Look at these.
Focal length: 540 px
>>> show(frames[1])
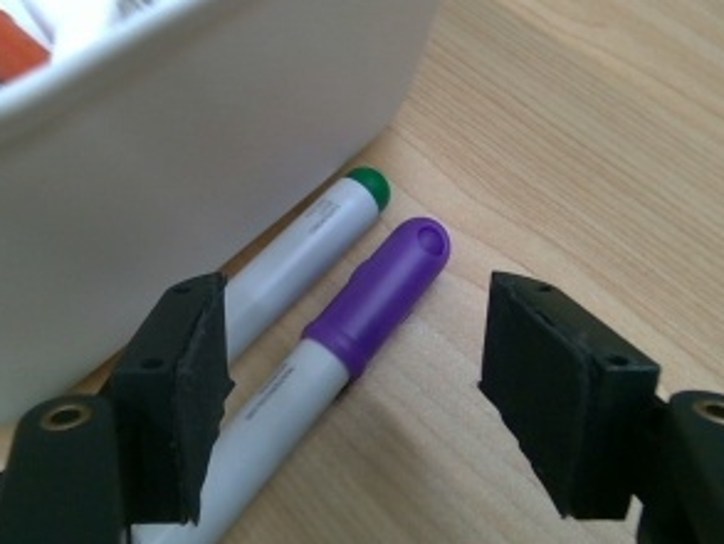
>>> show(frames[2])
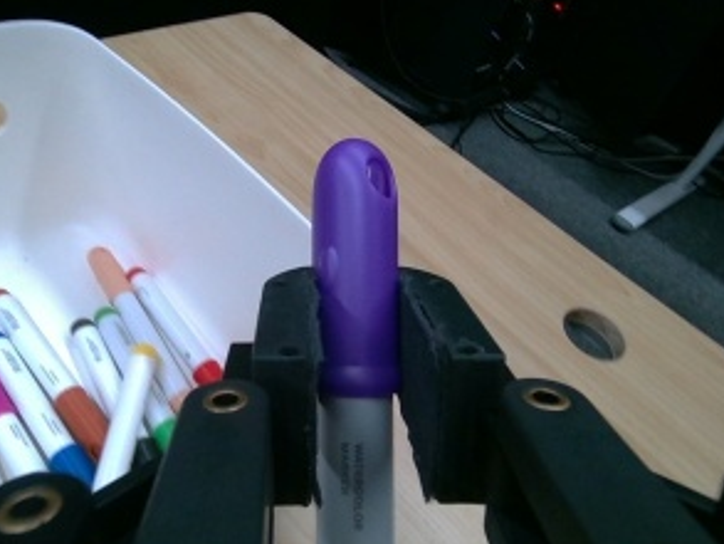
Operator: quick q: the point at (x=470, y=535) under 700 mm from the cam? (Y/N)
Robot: Y
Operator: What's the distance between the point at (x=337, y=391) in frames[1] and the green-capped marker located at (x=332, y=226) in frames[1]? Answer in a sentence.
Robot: The distance of the point at (x=337, y=391) in frames[1] from the green-capped marker located at (x=332, y=226) in frames[1] is about 41 mm.
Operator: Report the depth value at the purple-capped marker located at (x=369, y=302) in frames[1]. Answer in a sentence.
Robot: The distance from the camera to the purple-capped marker located at (x=369, y=302) in frames[1] is 127 mm.
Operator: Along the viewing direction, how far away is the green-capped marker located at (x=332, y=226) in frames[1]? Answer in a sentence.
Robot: The green-capped marker located at (x=332, y=226) in frames[1] appears at a camera distance of 136 mm.
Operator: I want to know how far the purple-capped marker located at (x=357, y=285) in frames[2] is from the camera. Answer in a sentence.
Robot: Along the camera's viewing axis, the purple-capped marker located at (x=357, y=285) in frames[2] is 99 mm out.
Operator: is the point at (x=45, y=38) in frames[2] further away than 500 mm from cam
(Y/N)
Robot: N
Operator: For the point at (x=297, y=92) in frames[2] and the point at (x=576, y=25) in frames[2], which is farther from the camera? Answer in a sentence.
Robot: Of the point at (x=297, y=92) in frames[2] and the point at (x=576, y=25) in frames[2], the one farther from the camera is the point at (x=576, y=25) in frames[2].
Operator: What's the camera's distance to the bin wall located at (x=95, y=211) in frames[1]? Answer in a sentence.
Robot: The distance between the camera and the bin wall located at (x=95, y=211) in frames[1] comes out to 75 mm.
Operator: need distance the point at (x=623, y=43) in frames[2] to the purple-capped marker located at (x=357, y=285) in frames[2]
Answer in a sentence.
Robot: The distance from the point at (x=623, y=43) in frames[2] to the purple-capped marker located at (x=357, y=285) in frames[2] is 1942 mm.
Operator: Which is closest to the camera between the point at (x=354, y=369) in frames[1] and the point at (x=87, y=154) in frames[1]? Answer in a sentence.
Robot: Weighing the point at (x=354, y=369) in frames[1] against the point at (x=87, y=154) in frames[1] for camera distance, the nearer is the point at (x=87, y=154) in frames[1].
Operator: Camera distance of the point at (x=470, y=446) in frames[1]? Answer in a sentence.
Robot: Looking through the camera, the point at (x=470, y=446) in frames[1] is about 131 mm away.
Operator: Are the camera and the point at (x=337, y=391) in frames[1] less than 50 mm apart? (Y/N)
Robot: N
